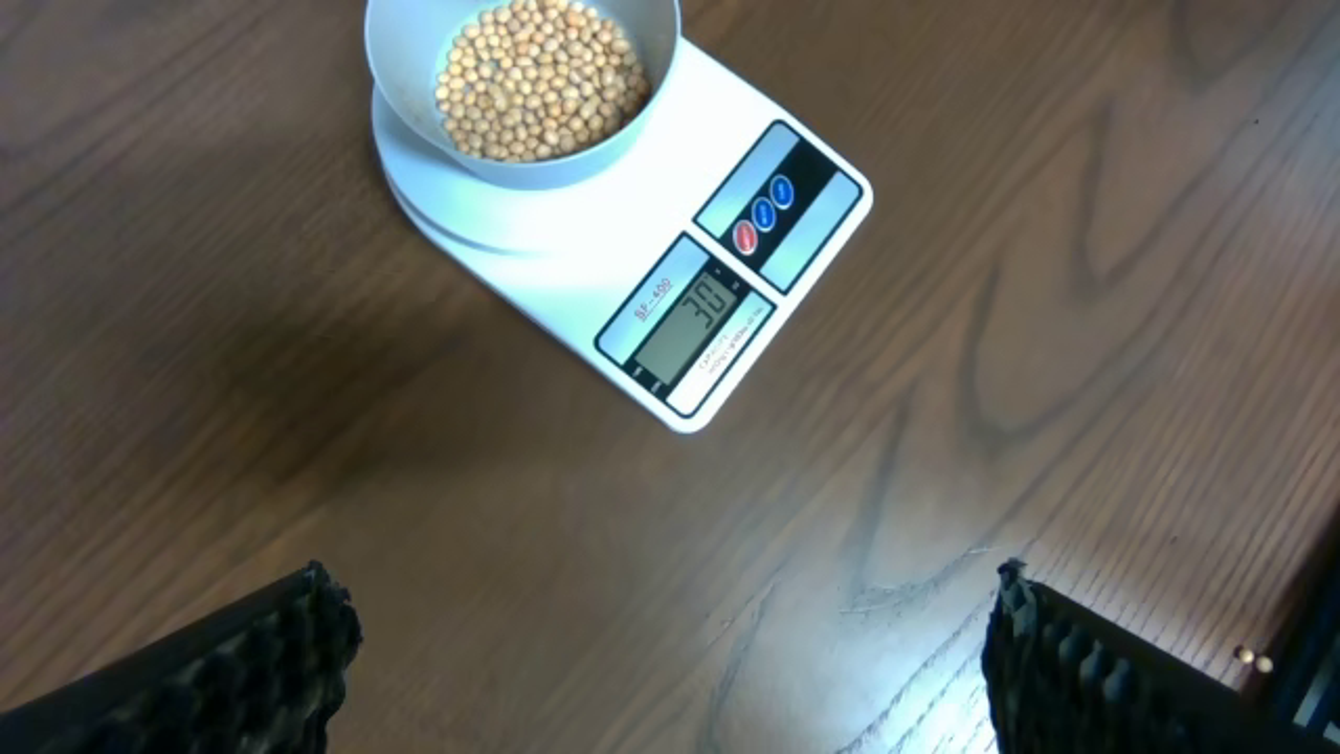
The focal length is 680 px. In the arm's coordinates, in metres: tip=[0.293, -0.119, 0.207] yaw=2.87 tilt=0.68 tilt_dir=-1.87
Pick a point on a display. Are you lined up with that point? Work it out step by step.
Display: at (696, 317)
Where the gripper would land if it went straight down: (660, 557)
Gap right in the image ≈ 0.015 m
Gap up in the image ≈ 0.106 m
Image right, in the arm's axes = (cos(yaw), sin(yaw)) = (cos(2.87), sin(2.87)) = (-0.963, 0.268)
Image up, in the arm's axes = (-sin(yaw), cos(yaw)) = (-0.268, -0.963)
Move = gap right × image right + gap up × image up = 0.015 × (-0.963, 0.268) + 0.106 × (-0.268, -0.963) = (-0.043, -0.098) m
New position = tip + move = (0.293, -0.119) + (-0.043, -0.098) = (0.250, -0.217) m
Length of the move = √((-0.043)² + (-0.098)²) = 0.107 m
Lined up (within 0.02 m)? 0.107 ≥ 0.02, so no
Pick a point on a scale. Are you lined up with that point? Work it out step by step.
Scale: at (658, 260)
Where the gripper would land if it went straight down: (660, 557)
Gap right in the image ≈ -0.002 m
Gap up in the image ≈ 0.131 m
Image right, in the arm's axes = (cos(yaw), sin(yaw)) = (cos(2.87), sin(2.87)) = (-0.963, 0.268)
Image up, in the arm's axes = (-sin(yaw), cos(yaw)) = (-0.268, -0.963)
Move = gap right × image right + gap up × image up = -0.002 × (-0.963, 0.268) + 0.131 × (-0.268, -0.963) = (-0.033, -0.127) m
New position = tip + move = (0.293, -0.119) + (-0.033, -0.127) = (0.260, -0.246) m
Length of the move = √((-0.033)² + (-0.127)²) = 0.131 m
Lined up (within 0.02 m)? 0.131 ≥ 0.02, so no
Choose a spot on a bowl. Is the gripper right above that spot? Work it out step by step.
Bowl: at (392, 38)
Where the gripper would land if it went straight down: (660, 557)
Gap right in the image ≈ -0.107 m
Gap up in the image ≈ 0.198 m
Image right, in the arm's axes = (cos(yaw), sin(yaw)) = (cos(2.87), sin(2.87)) = (-0.963, 0.268)
Image up, in the arm's axes = (-sin(yaw), cos(yaw)) = (-0.268, -0.963)
Move = gap right × image right + gap up × image up = -0.107 × (-0.963, 0.268) + 0.198 × (-0.268, -0.963) = (0.050, -0.219) m
New position = tip + move = (0.293, -0.119) + (0.050, -0.219) = (0.343, -0.338) m
Length of the move = √(0.050² + (-0.219)²) = 0.225 m
Lined up (within 0.02 m)? 0.225 ≥ 0.02, so no
